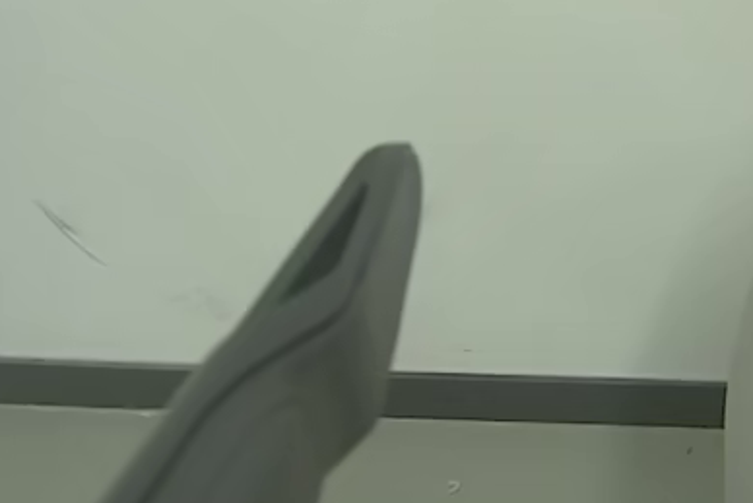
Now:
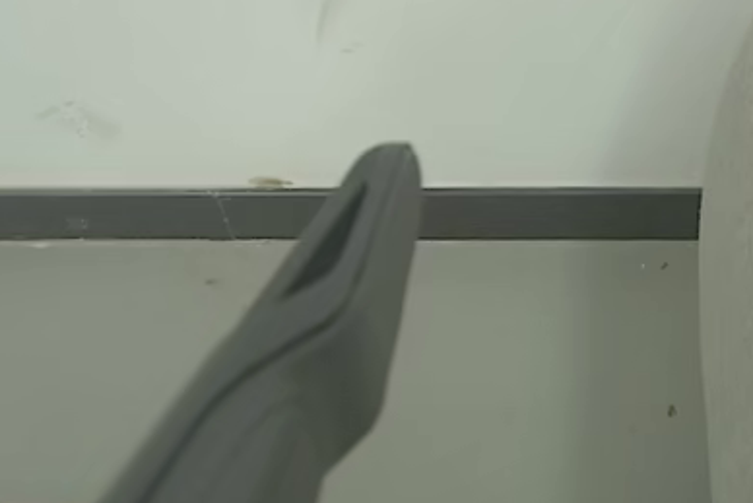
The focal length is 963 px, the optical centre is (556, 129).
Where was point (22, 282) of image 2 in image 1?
[134, 446]
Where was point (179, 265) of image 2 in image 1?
hidden
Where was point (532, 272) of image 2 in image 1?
[578, 453]
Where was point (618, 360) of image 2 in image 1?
out of view
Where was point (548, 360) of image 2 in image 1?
out of view
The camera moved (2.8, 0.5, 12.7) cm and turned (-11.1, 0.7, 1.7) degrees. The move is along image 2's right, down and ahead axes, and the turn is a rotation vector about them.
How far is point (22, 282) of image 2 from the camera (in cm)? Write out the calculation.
Match in image 1: (134, 446)
Lens distortion: small
Without the rotation = (134, 446) rotated by (11.1, -0.7, -1.7) degrees = (145, 262)
Disparity in x = 145 - 22 = 123 px
Pixels from centre = 145 - 556 = -411 px
Depth = (focal length * move right - pixels from centre * move ahead) / disparity = (963 * 2.8 - (-411) * 12.7) / 123 = (2696.4 - (-5219.7)) / 123 = 7916.1 / 123 = 64.4 cm
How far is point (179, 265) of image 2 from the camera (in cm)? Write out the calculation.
Match in image 1: hidden, so can't triangulate
Depth ~ 63.8 cm
